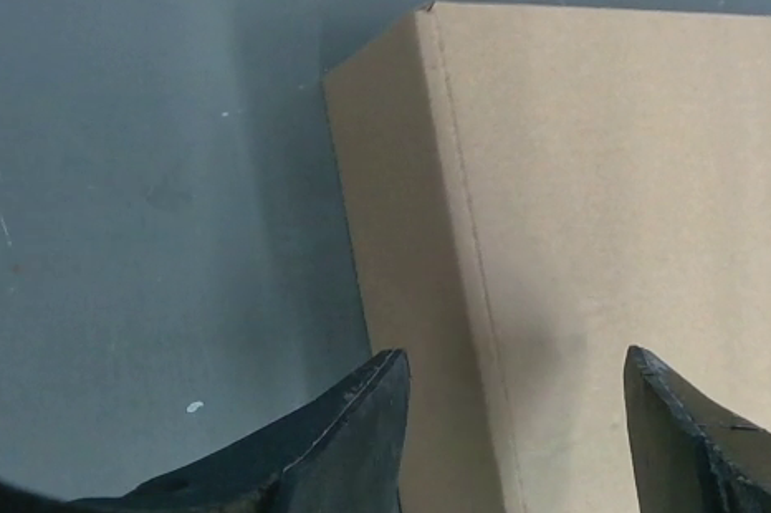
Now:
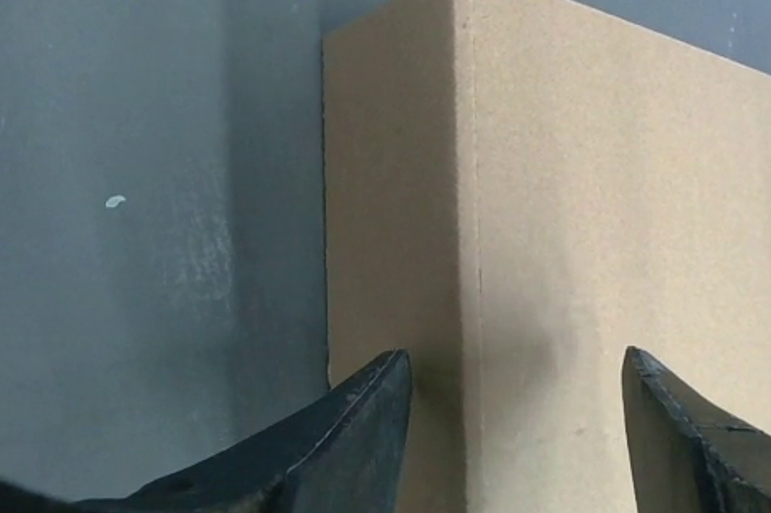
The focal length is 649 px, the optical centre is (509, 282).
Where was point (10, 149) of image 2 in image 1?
[116, 368]
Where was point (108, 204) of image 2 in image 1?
[188, 409]
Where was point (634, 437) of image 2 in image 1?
on the gripper
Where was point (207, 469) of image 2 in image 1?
on the gripper
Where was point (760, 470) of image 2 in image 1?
on the gripper
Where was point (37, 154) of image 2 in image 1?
[136, 371]
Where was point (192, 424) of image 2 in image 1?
out of view
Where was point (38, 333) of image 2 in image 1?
out of view
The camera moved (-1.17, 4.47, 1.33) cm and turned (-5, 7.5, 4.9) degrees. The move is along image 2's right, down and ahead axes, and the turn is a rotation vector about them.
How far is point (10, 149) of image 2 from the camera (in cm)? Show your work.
Same point in image 1: (116, 368)
Lens distortion: too large to triangulate
Depth by eye: about 13.3 cm
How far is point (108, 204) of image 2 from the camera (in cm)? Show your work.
Same point in image 1: (188, 409)
Lens distortion: small
Without the rotation = (188, 409) rotated by (5, -7.5, -4.9) degrees = (91, 391)
Parallax in y = 391 - 204 = 187 px
Pixels from centre = 391 - 282 = 109 px
Depth = (focal length * move down - pixels from centre * move ahead) / parallax = (649 * 4.47 - 109 * 1.33) / 187 = (2901.03 - 144.97) / 187 = 2756.06 / 187 = 14.7 cm
